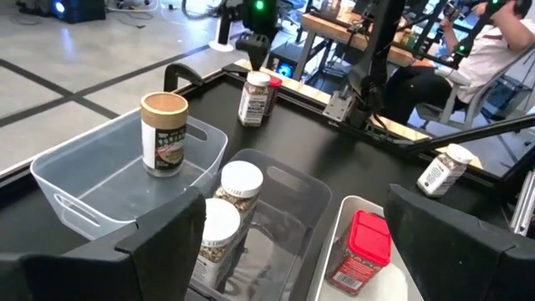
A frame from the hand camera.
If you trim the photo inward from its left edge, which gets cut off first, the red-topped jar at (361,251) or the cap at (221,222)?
the cap
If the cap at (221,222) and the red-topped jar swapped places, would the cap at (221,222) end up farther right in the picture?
yes
